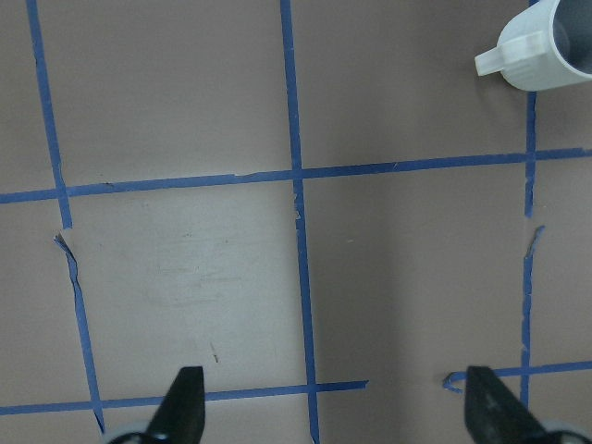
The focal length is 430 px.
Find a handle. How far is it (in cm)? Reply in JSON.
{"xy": [521, 48], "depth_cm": 34.4}
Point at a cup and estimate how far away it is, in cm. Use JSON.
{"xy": [543, 50], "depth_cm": 33.9}
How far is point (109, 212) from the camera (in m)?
0.442
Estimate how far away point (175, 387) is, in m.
0.128
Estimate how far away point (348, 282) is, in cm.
46.1
